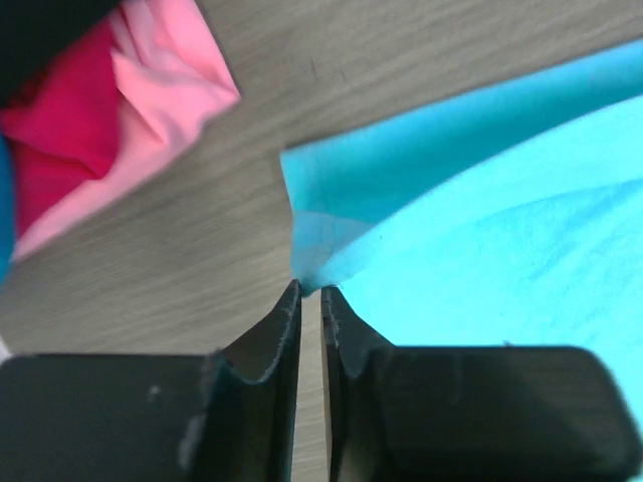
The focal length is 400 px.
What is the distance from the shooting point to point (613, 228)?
20.8 centimetres

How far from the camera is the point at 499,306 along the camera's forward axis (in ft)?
0.740

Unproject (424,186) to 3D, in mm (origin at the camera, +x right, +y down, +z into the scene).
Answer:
(54, -30, 210)

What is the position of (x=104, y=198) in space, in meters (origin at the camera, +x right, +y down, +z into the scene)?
(-0.117, -0.024, 0.210)

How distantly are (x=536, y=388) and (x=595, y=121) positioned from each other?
0.204m

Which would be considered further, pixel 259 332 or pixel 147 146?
pixel 147 146

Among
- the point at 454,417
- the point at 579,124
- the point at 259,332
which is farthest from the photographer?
the point at 579,124

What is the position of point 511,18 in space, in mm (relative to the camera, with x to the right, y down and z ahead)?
(91, -108, 188)

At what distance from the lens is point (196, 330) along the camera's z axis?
0.249 meters

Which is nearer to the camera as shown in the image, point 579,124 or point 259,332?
point 259,332

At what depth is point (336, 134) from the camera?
21.0 cm

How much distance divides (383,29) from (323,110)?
49 millimetres

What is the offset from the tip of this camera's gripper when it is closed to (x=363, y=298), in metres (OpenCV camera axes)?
(0.027, 0.015, 0.084)

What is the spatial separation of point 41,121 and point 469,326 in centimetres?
23.3

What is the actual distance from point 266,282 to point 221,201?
2.14 inches

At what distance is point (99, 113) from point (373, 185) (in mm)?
133

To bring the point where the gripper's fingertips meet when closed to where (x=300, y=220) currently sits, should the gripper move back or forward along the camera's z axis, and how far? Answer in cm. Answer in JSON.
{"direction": "forward", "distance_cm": 7.0}

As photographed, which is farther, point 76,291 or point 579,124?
point 76,291

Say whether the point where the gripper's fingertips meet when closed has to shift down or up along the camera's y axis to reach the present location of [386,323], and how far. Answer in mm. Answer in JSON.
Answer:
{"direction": "down", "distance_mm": 30}

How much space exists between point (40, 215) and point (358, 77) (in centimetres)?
17.6

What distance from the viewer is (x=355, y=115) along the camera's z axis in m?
0.207

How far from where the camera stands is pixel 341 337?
0.302ft

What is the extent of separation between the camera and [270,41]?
0.203 m

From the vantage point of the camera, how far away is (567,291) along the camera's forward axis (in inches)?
8.62

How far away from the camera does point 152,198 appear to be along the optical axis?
23.1cm

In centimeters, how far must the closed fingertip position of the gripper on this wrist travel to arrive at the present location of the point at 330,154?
9.2

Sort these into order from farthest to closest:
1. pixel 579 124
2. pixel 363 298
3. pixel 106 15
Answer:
pixel 363 298 → pixel 579 124 → pixel 106 15
